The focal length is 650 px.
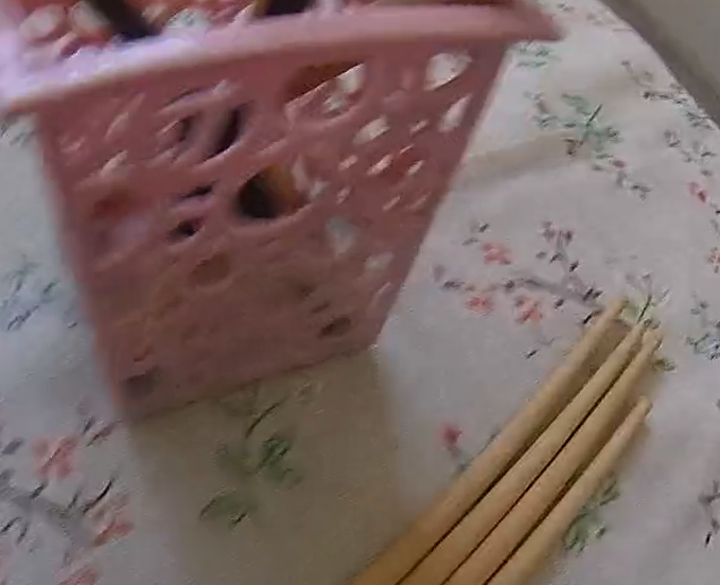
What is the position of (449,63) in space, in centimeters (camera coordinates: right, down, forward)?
(1.3, -3.1, 8.5)

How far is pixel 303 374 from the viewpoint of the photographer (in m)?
0.158

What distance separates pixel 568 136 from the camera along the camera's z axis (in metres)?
0.237

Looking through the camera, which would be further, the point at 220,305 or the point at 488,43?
the point at 220,305

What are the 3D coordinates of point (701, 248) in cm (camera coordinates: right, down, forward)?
(13.1, -2.4, 22.7)

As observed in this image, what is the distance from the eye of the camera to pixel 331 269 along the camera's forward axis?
123 mm

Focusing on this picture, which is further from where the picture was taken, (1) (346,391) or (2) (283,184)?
(1) (346,391)

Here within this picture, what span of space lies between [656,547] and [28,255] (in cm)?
18.8

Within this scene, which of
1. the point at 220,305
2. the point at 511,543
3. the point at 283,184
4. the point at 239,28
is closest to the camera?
the point at 239,28

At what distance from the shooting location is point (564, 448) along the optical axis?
0.162 m

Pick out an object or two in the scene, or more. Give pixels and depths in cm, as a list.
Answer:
- bamboo chopsticks (454, 542): 14.1 cm
- pink holder (263, 181): 9.5 cm

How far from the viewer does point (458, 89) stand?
9.1cm

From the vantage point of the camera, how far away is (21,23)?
6.6 centimetres

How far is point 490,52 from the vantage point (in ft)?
0.281

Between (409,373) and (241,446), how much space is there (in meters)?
0.047

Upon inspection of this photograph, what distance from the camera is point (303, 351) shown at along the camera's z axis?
149mm

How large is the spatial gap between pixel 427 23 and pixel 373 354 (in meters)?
0.101

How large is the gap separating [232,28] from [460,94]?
0.037m
